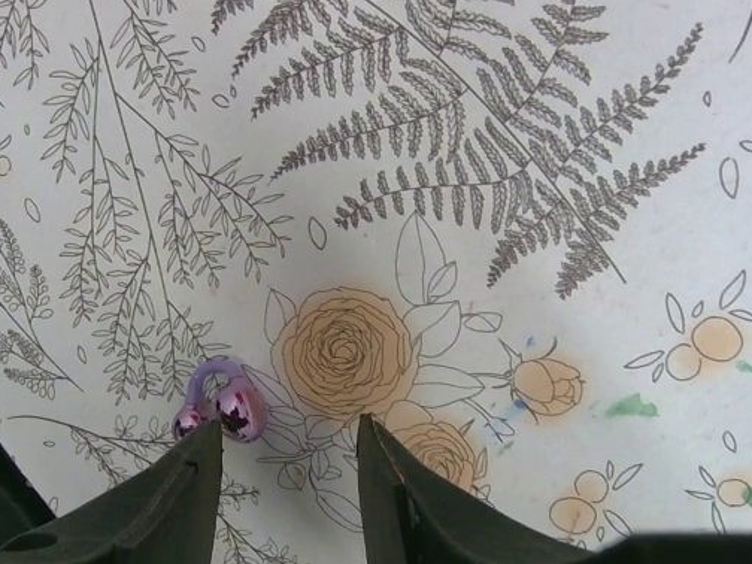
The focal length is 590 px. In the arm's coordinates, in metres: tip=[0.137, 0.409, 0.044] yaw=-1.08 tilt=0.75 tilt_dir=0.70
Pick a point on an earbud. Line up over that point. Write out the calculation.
Earbud: pixel (239, 405)
Where the gripper would land: (307, 409)
Offset right in the picture ≈ -0.019 m
Offset up in the picture ≈ 0.003 m
Picture right, in the arm's axes = (cos(yaw), sin(yaw)) = (cos(-1.08), sin(-1.08)) = (0.471, -0.882)
Picture up, in the arm's axes = (-sin(yaw), cos(yaw)) = (0.882, 0.471)
Move = offset right × picture right + offset up × picture up = -0.019 × (0.471, -0.882) + 0.003 × (0.882, 0.471) = (-0.006, 0.018) m
Goal = tip + move = (0.137, 0.409) + (-0.006, 0.018) = (0.131, 0.427) m
Length of the move = √((-0.006)² + 0.018²) = 0.019 m
Lined up already (within 0.02 m)? 0.019 < 0.02, so yes
